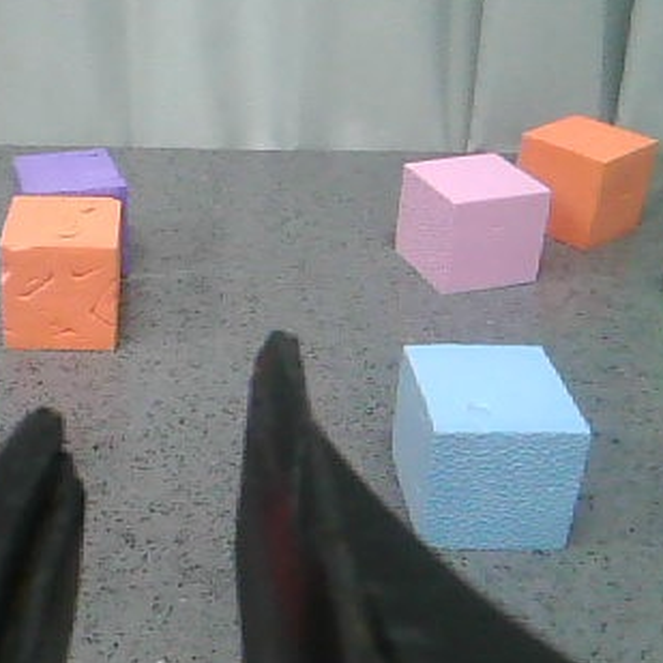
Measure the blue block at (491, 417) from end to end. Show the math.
Real size ≈ 8.2 cm
Endpoints: (491, 346), (491, 548)
Apparent size = 548 - 346 = 202 px
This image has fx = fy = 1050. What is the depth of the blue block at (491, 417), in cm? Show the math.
Distance = focal length * real size / apparent size = 1050 * 8.2 / 202 = 42.6 cm
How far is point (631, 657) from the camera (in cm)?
38.1
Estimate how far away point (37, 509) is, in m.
0.098
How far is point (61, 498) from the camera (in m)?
0.107
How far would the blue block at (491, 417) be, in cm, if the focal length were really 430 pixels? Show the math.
Distance = focal length * real size / apparent size = 430 * 8.2 / 202 = 17.5 cm
